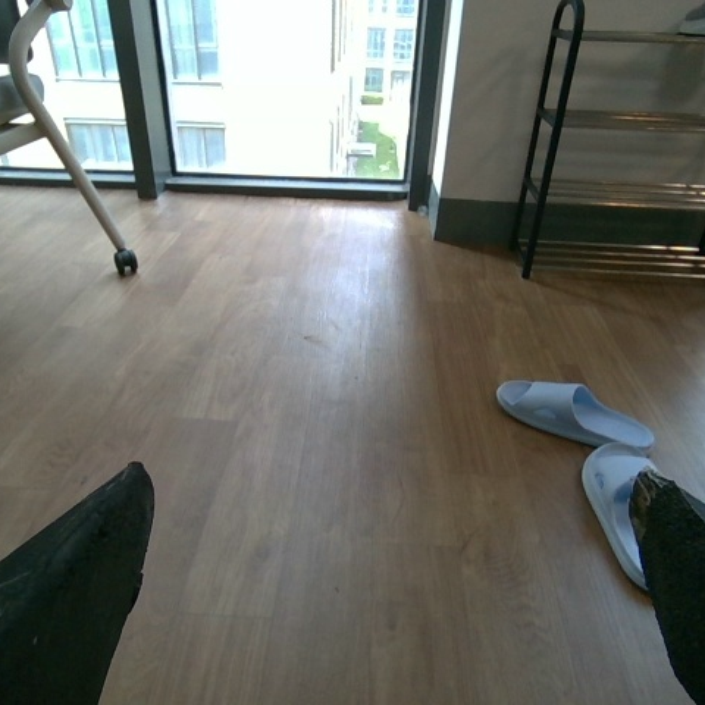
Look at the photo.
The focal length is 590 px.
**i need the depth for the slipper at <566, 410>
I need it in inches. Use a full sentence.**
From the lens, the slipper at <566, 410> is about 33.6 inches away.

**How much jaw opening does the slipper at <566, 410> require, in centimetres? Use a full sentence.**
The breadth of the slipper at <566, 410> is about 8.5 centimetres.

